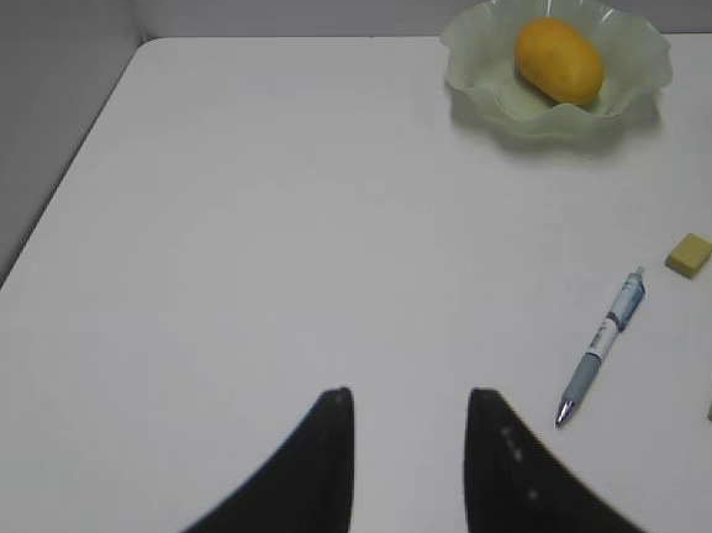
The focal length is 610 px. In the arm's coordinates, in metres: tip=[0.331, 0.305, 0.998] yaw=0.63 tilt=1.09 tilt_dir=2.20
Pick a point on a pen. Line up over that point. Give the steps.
Pen: at (602, 347)
Going straight down, the gripper lands: below the image
Error right in the image ~ 0.137 m
Error up in the image ~ 0.175 m
Image right, in the arm's axes = (cos(yaw), sin(yaw)) = (cos(0.63), sin(0.63)) = (0.808, 0.589)
Image up, in the arm's axes = (-sin(yaw), cos(yaw)) = (-0.589, 0.808)
Move = error right * image right + error up * image up = 0.137 * (0.808, 0.589) + 0.175 * (-0.589, 0.808) = (0.008, 0.222) m
Target = tip + move = (0.331, 0.305) + (0.008, 0.222) = (0.339, 0.527) m
Length of the move = sqrt(0.008**2 + 0.222**2) = 0.222 m
Lined up before moving (within 0.02 m)? 0.222 >= 0.02, so no
